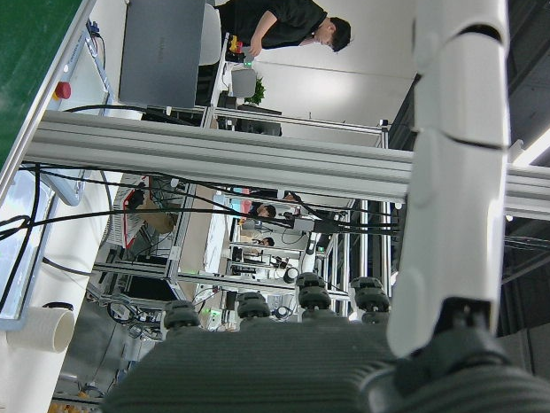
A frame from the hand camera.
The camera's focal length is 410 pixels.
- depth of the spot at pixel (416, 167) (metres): 0.075
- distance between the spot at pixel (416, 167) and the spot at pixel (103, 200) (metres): 1.190
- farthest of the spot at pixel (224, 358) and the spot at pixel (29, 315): spot at pixel (29, 315)
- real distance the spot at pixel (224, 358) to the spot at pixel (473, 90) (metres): 0.068
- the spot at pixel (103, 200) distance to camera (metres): 1.153
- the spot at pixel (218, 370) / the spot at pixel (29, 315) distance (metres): 0.895
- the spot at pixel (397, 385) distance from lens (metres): 0.071
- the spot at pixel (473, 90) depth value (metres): 0.071
